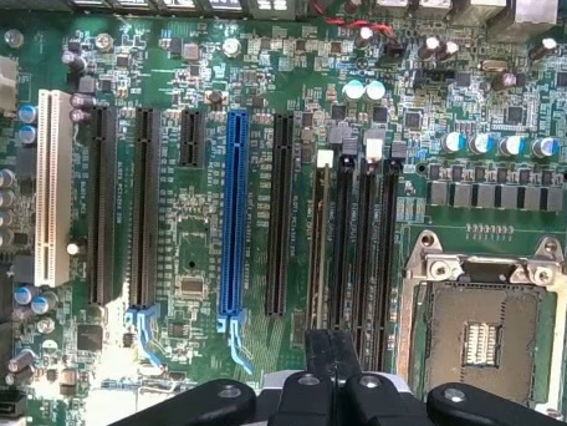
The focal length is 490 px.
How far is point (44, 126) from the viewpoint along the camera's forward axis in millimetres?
208

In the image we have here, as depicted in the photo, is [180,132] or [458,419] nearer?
[458,419]

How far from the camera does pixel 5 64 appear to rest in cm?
21.1

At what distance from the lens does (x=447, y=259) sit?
0.22m

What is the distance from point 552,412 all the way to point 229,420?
19.2cm

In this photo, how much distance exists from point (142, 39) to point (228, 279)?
0.376ft

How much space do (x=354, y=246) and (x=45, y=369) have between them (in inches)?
6.15

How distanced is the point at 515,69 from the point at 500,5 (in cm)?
3.8

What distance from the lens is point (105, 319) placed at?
22.8 centimetres

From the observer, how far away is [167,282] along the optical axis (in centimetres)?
22.6

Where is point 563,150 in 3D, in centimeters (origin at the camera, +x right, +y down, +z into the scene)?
(12.6, -2.8, 21.8)

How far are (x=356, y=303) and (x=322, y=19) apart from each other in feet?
0.42

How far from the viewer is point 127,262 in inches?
8.87

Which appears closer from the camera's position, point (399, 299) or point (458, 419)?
point (458, 419)

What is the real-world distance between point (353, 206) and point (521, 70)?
9.6 cm

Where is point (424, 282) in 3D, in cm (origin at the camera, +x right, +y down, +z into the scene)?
(6.4, 3.1, 22.2)

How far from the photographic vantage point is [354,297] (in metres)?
0.22

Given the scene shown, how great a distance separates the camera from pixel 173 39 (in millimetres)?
218

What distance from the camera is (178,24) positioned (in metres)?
0.22

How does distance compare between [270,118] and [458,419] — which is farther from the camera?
[270,118]

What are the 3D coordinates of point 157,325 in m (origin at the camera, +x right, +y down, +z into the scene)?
(-0.059, 0.052, 0.228)
